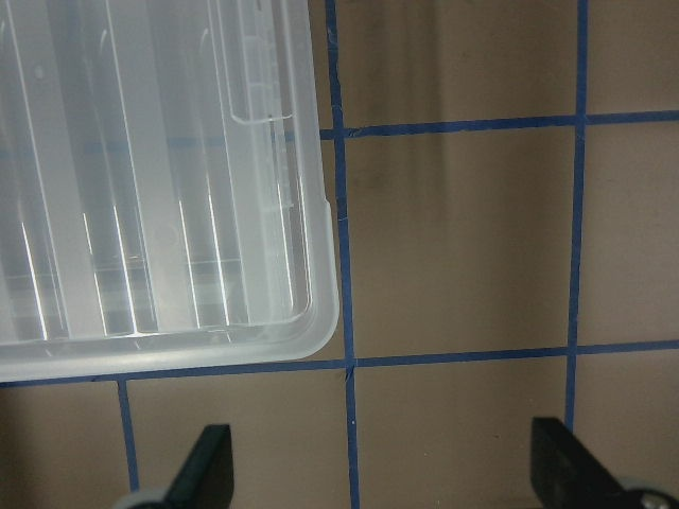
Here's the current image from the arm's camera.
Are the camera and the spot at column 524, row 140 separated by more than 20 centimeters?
Yes.
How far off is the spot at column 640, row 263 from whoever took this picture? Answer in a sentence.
The range from the camera to the spot at column 640, row 263 is 50.5 centimeters.
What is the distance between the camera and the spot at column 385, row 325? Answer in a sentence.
The distance from the camera to the spot at column 385, row 325 is 51.5 centimeters.
